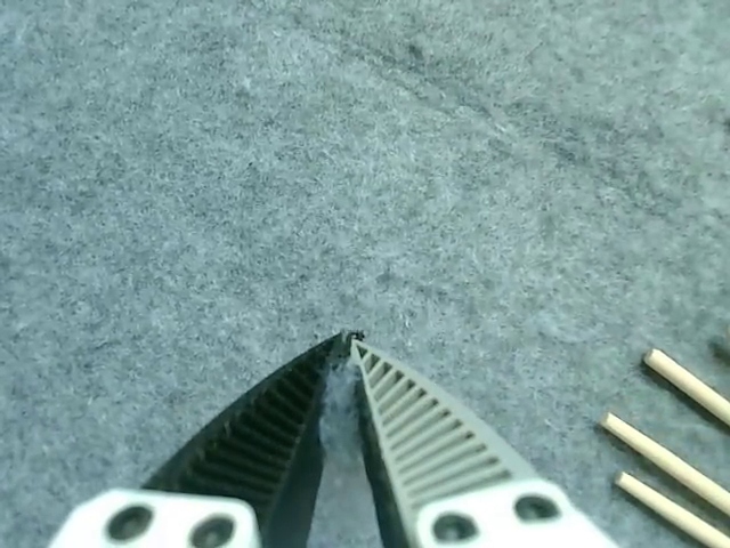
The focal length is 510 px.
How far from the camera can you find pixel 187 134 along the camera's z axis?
180mm

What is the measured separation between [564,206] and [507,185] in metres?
0.019

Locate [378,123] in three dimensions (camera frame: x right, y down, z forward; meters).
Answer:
(0.005, -0.051, 0.176)

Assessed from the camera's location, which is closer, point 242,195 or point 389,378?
point 389,378

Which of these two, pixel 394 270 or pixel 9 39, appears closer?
pixel 394 270

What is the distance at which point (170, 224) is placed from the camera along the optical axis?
0.175 meters

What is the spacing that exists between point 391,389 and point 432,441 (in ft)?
0.065

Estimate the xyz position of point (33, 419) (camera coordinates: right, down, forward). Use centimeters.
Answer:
(-10.8, 4.8, 16.8)

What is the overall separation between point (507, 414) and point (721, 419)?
0.212 ft

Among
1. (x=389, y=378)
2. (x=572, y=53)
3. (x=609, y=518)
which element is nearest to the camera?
(x=389, y=378)

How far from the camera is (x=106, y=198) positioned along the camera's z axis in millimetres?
178

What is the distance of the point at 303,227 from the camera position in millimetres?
172

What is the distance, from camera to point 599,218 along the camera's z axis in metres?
0.167

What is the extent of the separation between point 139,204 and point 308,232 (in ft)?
0.194

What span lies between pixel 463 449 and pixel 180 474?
0.157ft

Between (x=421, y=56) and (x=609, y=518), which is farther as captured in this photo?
(x=421, y=56)

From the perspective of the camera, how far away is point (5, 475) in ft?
0.545

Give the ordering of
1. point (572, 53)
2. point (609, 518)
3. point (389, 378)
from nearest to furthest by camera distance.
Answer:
point (389, 378) → point (609, 518) → point (572, 53)

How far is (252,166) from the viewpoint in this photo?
0.579 feet

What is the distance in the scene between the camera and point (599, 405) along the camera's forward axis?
159mm

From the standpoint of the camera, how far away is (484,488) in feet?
0.270

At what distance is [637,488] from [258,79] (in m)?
0.179

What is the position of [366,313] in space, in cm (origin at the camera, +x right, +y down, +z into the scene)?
(0.1, 1.3, 16.6)
